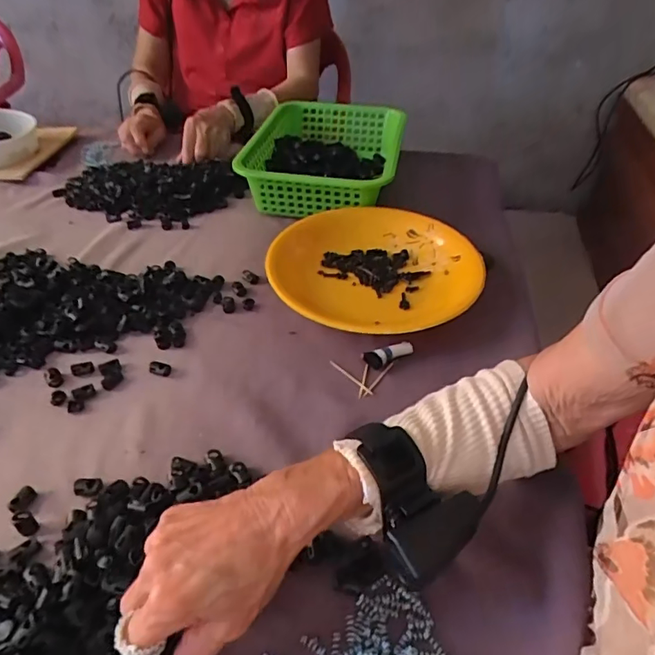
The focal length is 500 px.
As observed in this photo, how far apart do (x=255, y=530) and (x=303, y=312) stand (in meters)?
0.262

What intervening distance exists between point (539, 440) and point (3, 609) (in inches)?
14.44

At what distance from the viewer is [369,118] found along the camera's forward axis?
0.870 meters

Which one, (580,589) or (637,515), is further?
(580,589)

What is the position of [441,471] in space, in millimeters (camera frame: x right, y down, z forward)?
(76, 96, 333)

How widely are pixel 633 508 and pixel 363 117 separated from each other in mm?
778

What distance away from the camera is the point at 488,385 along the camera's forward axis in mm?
363

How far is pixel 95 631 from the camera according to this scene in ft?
1.026

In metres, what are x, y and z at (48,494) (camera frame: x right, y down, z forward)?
(-0.220, 0.131, 0.395)

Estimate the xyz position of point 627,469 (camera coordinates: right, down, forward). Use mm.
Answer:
(150, 71, 251)

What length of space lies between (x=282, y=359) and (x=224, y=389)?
0.065 metres

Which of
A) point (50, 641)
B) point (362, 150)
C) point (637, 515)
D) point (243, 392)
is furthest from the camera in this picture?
point (362, 150)

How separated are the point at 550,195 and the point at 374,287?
53.66 inches

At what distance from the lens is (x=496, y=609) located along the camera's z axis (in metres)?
0.337

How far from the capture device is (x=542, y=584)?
0.347 meters

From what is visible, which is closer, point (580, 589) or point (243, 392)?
point (580, 589)

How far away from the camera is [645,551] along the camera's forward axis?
246 mm

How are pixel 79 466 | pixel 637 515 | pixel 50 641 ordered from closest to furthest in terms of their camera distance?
pixel 637 515, pixel 50 641, pixel 79 466

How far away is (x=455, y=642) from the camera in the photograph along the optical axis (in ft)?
1.062

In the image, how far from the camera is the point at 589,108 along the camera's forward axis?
1570 mm

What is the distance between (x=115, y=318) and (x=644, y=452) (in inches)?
19.02

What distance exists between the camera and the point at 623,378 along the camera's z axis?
28.3cm

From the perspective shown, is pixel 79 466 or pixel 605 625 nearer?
pixel 605 625
